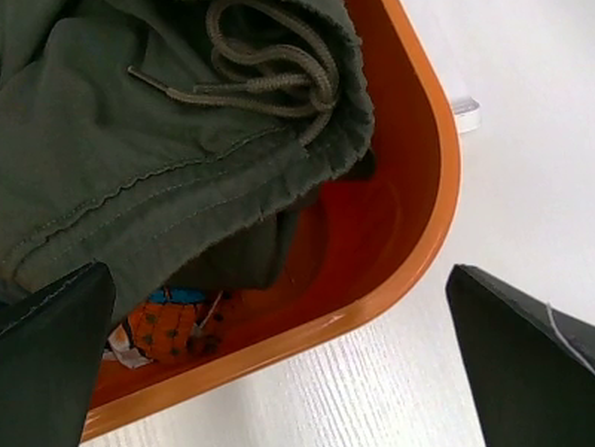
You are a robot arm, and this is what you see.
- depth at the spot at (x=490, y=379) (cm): 12.2
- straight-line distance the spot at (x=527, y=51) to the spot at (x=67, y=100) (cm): 34.9
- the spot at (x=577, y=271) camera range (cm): 40.1
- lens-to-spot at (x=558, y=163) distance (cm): 42.0
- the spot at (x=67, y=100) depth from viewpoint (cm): 23.5
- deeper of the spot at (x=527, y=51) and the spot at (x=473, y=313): spot at (x=527, y=51)
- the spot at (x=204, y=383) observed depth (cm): 19.5
